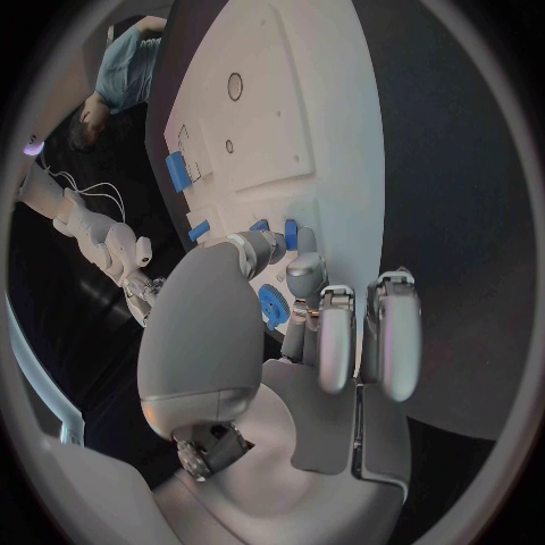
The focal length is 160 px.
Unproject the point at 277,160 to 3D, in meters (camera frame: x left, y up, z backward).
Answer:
(-0.002, 0.076, -0.118)

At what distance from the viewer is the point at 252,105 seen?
0.102 metres

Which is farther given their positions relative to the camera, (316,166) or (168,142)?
(168,142)

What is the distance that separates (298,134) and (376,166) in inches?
2.30

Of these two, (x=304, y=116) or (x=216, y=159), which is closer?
(x=304, y=116)

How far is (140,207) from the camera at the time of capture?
55.2 cm

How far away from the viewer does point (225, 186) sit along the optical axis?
19.2 centimetres

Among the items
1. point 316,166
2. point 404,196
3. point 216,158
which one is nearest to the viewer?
point 404,196

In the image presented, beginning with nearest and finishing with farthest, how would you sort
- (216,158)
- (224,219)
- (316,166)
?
(316,166)
(216,158)
(224,219)

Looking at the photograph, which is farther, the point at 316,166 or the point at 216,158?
the point at 216,158

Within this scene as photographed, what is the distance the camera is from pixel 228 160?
0.506 ft

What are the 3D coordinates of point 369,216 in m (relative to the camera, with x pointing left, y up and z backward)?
(-0.070, 0.034, -0.099)

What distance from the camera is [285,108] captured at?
90 mm

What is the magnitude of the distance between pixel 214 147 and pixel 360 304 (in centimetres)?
22.6

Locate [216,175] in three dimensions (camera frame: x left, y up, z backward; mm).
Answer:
(83, 111, -194)

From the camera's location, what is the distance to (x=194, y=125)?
6.04 inches

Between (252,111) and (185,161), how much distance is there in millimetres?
168

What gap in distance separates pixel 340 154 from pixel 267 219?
0.093m

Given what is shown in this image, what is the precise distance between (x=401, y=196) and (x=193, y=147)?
0.763ft

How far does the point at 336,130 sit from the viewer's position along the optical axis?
83 millimetres

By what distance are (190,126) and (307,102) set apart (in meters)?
0.162

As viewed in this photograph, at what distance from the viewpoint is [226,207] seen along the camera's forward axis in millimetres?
214

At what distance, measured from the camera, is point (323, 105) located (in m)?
0.078
